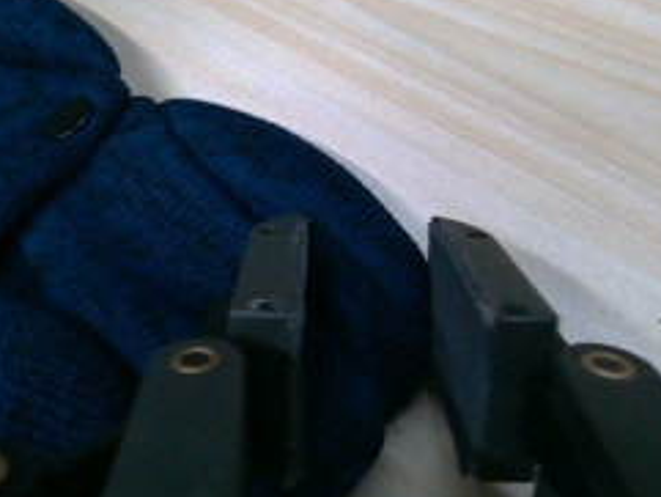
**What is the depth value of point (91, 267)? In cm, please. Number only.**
9.1

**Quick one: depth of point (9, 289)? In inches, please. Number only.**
3.5

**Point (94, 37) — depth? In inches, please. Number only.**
5.5

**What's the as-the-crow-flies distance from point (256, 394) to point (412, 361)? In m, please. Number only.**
0.030

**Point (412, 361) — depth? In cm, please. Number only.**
9.3

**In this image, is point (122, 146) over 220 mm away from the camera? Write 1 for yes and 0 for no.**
0

